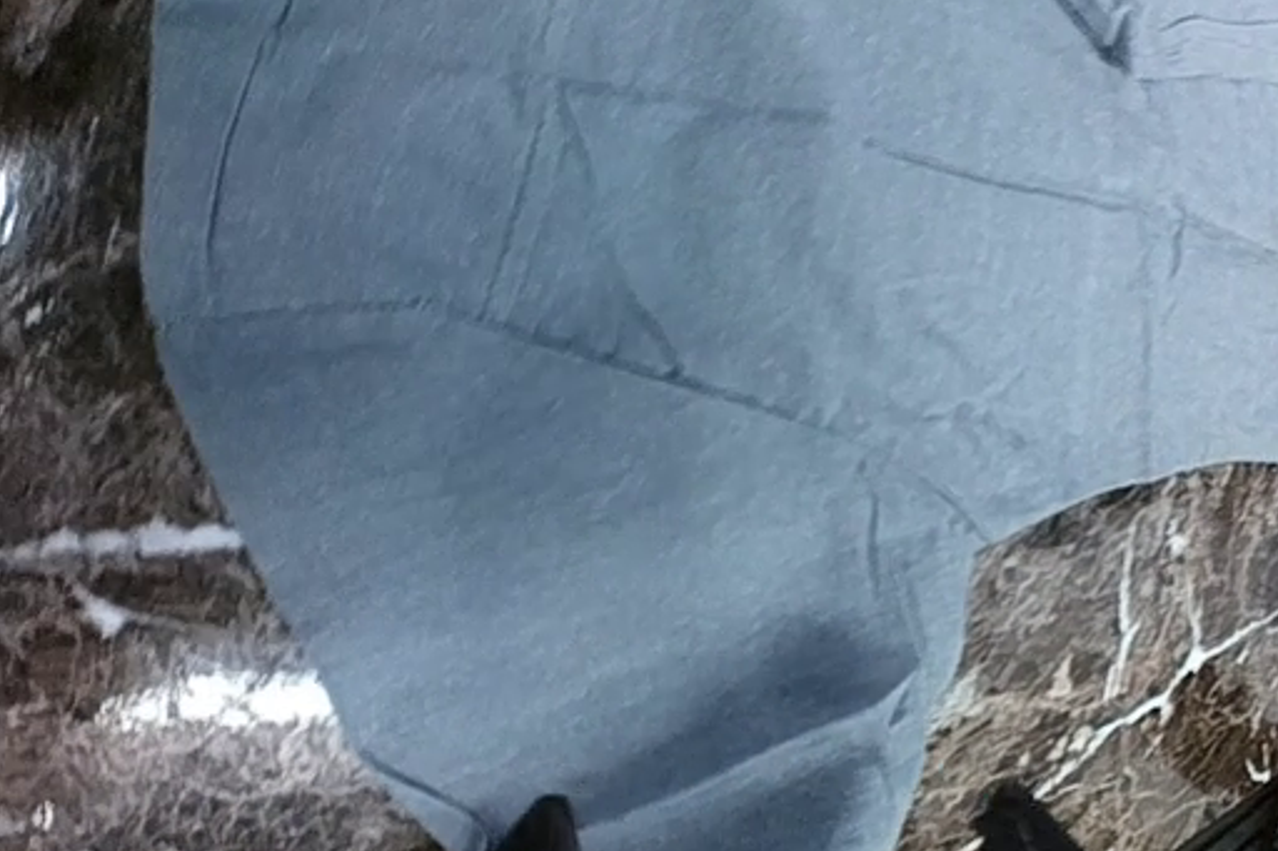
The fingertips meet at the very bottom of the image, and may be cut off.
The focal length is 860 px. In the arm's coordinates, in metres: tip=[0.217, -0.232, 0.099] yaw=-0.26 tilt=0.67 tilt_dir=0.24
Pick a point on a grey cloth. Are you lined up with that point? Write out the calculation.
Grey cloth: pixel (710, 198)
Where the gripper would land if lowered straight down: (526, 604)
Offset right in the picture ≈ 0.046 m
Offset up in the picture ≈ 0.081 m
Picture right, in the arm's axes = (cos(yaw), sin(yaw)) = (cos(-0.26), sin(-0.26)) = (0.966, -0.257)
Picture up, in the arm's axes = (-sin(yaw), cos(yaw)) = (0.257, 0.966)
Move = offset right × picture right + offset up × picture up = 0.046 × (0.966, -0.257) + 0.081 × (0.257, 0.966) = (0.065, 0.066) m
Goal = tip + move = (0.217, -0.232) + (0.065, 0.066) = (0.282, -0.166) m
Length of the move = √(0.065² + 0.066²) = 0.093 m
Lined up (within 0.02 m)? 0.093 ≥ 0.02, so no
